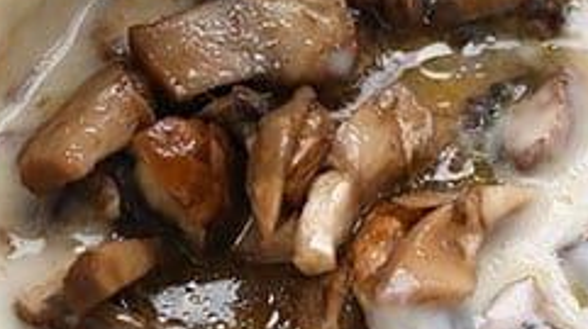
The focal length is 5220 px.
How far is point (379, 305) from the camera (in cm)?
68.2
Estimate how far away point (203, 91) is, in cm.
69.4
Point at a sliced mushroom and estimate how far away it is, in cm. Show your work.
Position in the image: (250, 42)
Edge pixels: (132, 57), (354, 32)
Size in the image = sqrt((354 - 132)**2 + (57 - 32)**2) = 223 px
Real size ~ 3.0 cm
Distance = focal length * real size / size in the image = 5220 * 3.0 / 223 = 70.2 cm
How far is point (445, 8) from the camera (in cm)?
72.7
